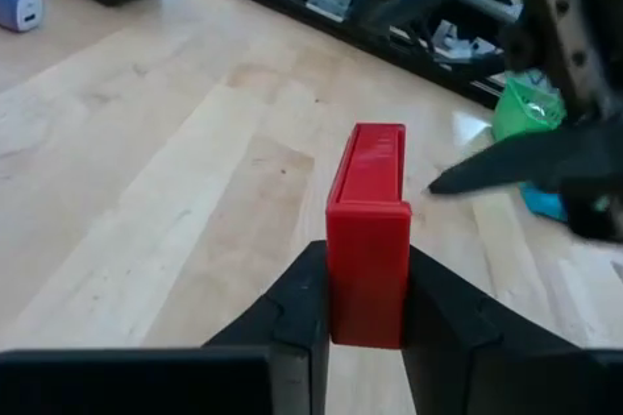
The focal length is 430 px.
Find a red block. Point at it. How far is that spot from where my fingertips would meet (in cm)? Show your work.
Where the fingertips would meet: pixel (357, 257), depth ≈ 11.0 cm
Red block: pixel (370, 225), depth ≈ 7.4 cm
Ahead = object depth − fingertip depth = 7.4 − 11.0 = -3.6 cm
Right of the fingertips ≈ -0.1 cm
Down from the fingertips ≈ -1.2 cm
Total distance = √(ahead² + right² + down²) = √((-3.6)² + (-0.1)² + (-1.2)²) = 3.8 cm
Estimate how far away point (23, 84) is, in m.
0.26
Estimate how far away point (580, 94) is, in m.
0.16
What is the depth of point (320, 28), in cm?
53.1
